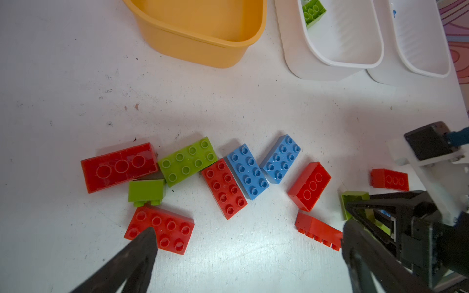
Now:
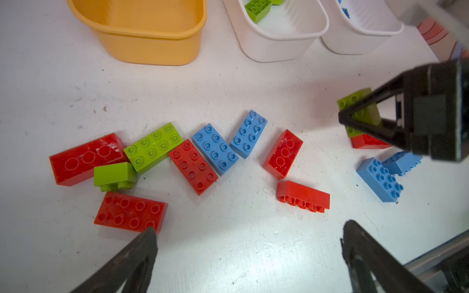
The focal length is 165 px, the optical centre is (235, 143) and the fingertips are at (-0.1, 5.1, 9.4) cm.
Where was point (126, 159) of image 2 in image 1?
[160, 173]
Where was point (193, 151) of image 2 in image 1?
[226, 173]
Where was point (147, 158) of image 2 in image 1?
[181, 175]
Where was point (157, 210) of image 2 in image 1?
[188, 231]
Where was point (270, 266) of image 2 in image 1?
[280, 290]
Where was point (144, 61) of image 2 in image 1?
[183, 58]
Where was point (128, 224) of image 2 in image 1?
[158, 242]
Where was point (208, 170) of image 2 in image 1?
[239, 195]
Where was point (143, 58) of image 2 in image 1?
[183, 55]
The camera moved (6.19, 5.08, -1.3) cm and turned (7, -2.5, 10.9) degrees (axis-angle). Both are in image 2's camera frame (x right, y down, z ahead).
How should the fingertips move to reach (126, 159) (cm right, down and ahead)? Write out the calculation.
Same point in image 1: (160, 173)
Lens distortion: small
Corrected for the turn = (160, 173) rotated by (-7, 2.5, -10.9) degrees = (175, 207)
Shift in x = 175 - 126 = 49 px
Pixels from centre = 175 - 235 = -60 px
Depth = (focal length · move right - pixels from centre · move ahead) / shift = (165 · 6.19 - (-60) · (-1.3)) / 49 = (1021.35 - 78) / 49 = 943.35 / 49 = 19.3 cm
Right of the camera ≈ -12.9 cm
Down from the camera ≈ 1.7 cm
From the fingertips = (right, down, depth) - fingertips = (-12.9, 1.7, 19.3) - (-0.1, 5.1, 9.4) = (-12.8, -3.4, 9.9) cm
Between the fingers? no
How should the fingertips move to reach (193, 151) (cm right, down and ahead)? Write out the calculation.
Same point in image 1: (226, 173)
Lens distortion: small
Corrected for the turn = (226, 173) rotated by (-7, 2.5, -10.9) degrees = (241, 195)
Shift in x = 241 - 193 = 48 px
Pixels from centre = 241 - 235 = 6 px
Depth = (focal length · move right - pixels from centre · move ahead) / shift = (165 · 6.19 - 6 · (-1.3)) / 48 = (1021.35 - (-7.8)) / 48 = 1029.15 / 48 = 21.4 cm
Right of the camera ≈ -5.6 cm
Down from the camera ≈ 0.9 cm
From the fingertips = (right, down, depth) - fingertips = (-5.6, 0.9, 21.4) - (-0.1, 5.1, 9.4) = (-5.5, -4.2, 12.0) cm
Between the fingers? no
